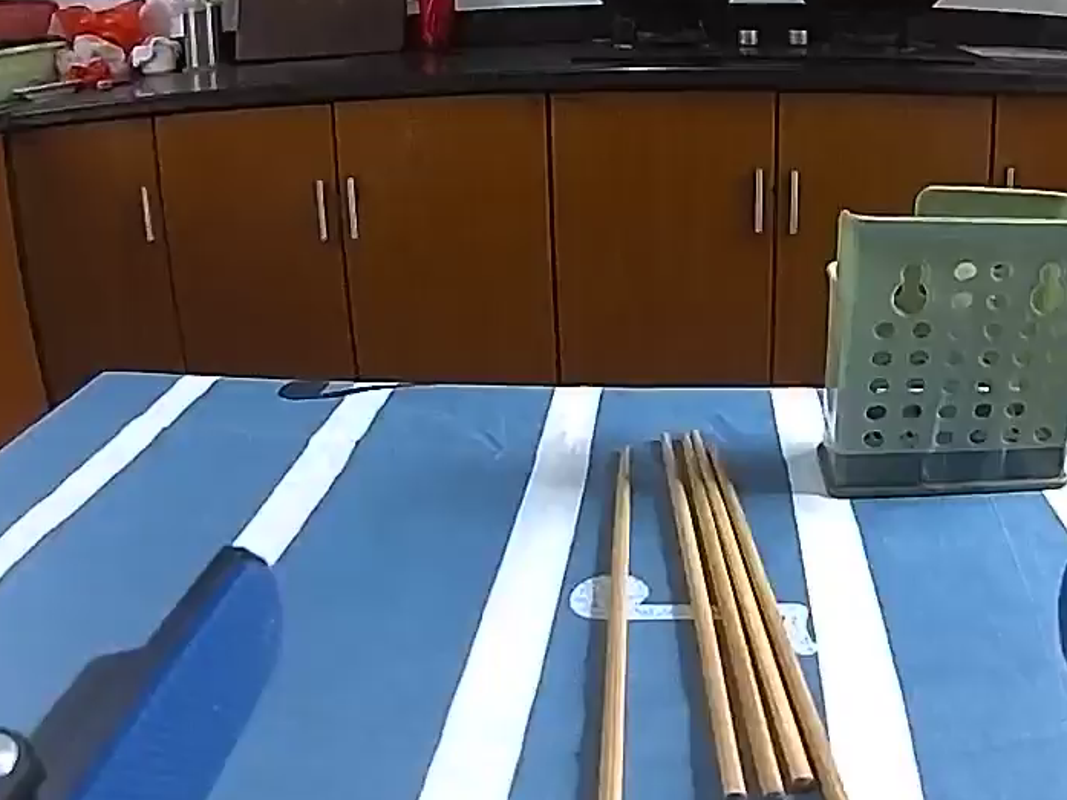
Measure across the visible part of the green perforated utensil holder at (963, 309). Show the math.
Physical size ~ 15.8 cm
Opposite edges: (958, 492), (975, 188)
Size in the image = sqrt((975 - 958)**2 + (492 - 188)**2) = 304 px
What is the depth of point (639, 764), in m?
0.28
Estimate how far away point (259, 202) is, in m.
1.60
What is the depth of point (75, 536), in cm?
39.1
